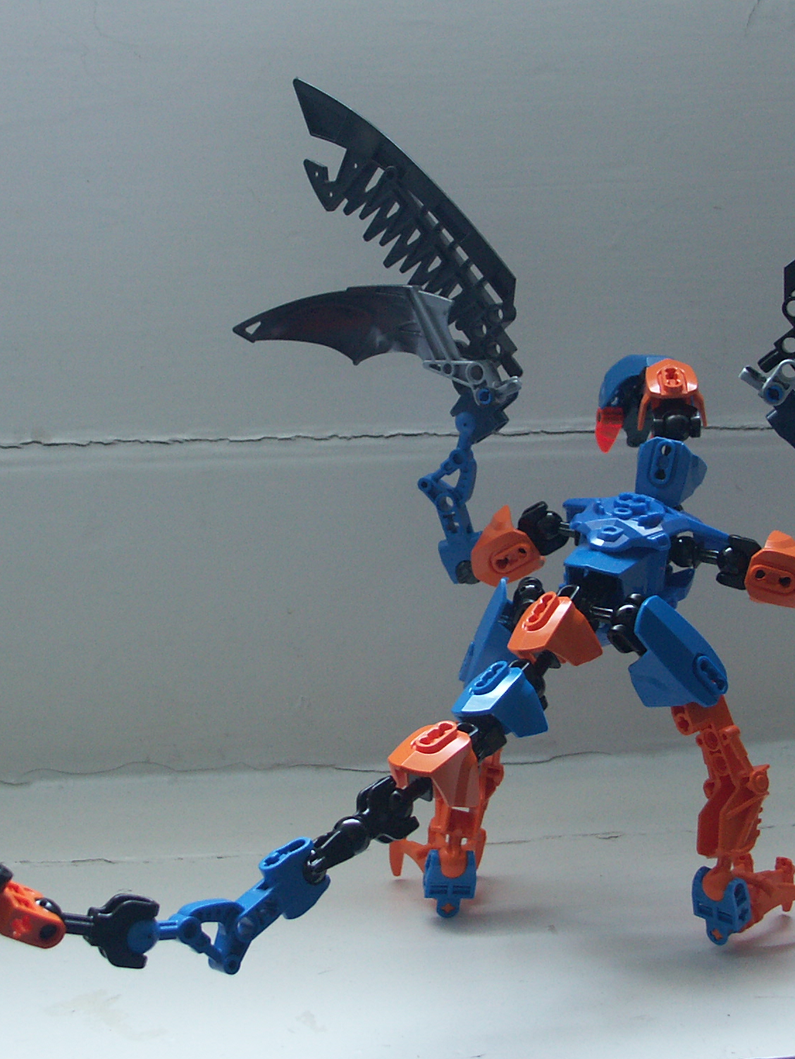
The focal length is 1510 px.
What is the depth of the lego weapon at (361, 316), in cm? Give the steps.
Edges: (295, 81), (471, 582)
Real size: about 18.1 cm
Size in the image = sqrt((471 - 295)^2 + (582 - 81)^2) = 531 px
Distance = focal length * real size / size in the image = 1510 * 18.1 / 531 = 51.5 cm
